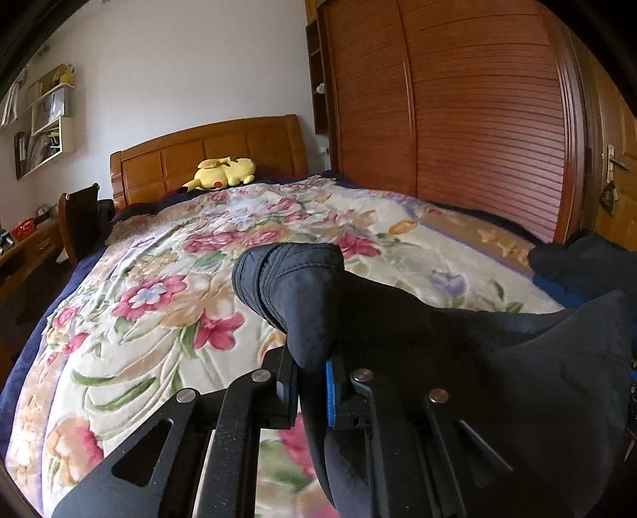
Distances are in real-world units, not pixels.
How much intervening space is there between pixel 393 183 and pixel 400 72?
551 millimetres

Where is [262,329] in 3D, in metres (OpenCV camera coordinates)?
(-0.080, 0.098, 0.380)

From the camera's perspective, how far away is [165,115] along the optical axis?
1.227m

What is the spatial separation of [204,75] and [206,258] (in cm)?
152.1

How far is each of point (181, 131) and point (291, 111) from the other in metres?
0.828

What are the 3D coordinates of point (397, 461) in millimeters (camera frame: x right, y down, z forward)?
(21, 49, 45)

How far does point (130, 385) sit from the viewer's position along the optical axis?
26.3 cm

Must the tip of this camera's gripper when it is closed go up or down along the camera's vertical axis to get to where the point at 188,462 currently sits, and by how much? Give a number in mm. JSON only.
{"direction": "down", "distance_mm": 19}

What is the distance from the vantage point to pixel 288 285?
0.359 ft

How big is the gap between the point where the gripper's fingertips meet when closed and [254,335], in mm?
263

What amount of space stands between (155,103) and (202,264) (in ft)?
4.871

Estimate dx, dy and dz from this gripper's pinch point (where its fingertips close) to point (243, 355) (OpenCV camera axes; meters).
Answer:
(-0.100, 0.092, 0.201)

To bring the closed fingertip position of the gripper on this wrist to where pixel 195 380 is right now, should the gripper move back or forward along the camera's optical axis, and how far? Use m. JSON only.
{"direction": "forward", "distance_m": 0.157}

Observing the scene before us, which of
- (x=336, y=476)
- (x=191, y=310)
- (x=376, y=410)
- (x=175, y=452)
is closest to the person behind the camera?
(x=175, y=452)

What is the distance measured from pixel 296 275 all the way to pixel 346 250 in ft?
1.617

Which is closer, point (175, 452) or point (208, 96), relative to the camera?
point (175, 452)

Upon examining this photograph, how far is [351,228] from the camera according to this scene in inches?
28.07

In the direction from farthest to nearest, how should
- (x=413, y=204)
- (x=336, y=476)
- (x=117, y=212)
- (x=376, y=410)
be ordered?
(x=117, y=212)
(x=413, y=204)
(x=336, y=476)
(x=376, y=410)

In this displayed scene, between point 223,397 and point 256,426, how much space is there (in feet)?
0.061

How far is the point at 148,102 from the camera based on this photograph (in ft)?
3.682

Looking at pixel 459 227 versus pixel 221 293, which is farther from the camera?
pixel 459 227

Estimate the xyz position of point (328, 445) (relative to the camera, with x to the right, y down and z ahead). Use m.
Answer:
(0.007, 0.077, 0.087)

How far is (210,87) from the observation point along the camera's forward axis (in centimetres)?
128.0

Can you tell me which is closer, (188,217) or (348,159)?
(188,217)

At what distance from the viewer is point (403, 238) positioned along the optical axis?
2.017 feet

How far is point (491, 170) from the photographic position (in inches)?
23.69

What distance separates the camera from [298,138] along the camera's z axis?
5.380ft
